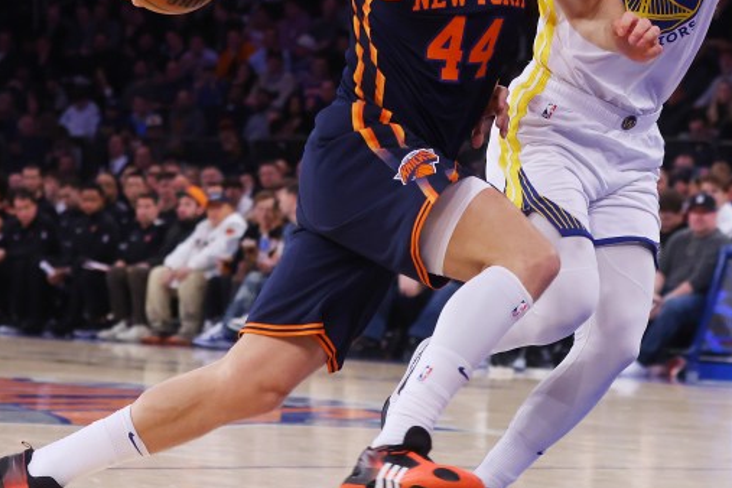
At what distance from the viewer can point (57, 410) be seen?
1089 centimetres

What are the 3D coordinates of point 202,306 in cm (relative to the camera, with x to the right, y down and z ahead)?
(-150, 58, 1889)

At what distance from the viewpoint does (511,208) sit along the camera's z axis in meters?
5.35

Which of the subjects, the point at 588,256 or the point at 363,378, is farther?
the point at 363,378

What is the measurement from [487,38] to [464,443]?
4395 millimetres

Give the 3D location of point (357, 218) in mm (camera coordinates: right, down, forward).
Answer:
(-22, -66, 5319)

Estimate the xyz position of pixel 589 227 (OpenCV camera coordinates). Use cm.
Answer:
(69, -5, 619)

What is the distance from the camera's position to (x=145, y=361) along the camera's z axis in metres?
16.1

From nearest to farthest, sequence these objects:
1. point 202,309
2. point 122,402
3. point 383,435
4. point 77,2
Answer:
point 383,435, point 122,402, point 202,309, point 77,2

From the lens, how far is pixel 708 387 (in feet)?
49.4

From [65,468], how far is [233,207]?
13.9m

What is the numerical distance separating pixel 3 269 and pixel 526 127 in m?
15.3

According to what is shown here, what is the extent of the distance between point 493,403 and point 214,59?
504 inches

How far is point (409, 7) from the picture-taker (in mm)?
5437

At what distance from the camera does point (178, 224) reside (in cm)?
1953

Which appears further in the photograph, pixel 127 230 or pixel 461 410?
pixel 127 230

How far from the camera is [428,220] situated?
525 centimetres

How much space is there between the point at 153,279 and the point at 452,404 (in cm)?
734

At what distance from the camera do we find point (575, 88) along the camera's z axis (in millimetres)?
6314

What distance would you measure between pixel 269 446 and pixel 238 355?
398 centimetres

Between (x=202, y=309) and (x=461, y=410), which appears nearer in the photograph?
(x=461, y=410)

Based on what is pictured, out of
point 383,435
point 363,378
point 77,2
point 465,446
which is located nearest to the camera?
point 383,435

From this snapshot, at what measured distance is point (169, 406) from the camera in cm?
542
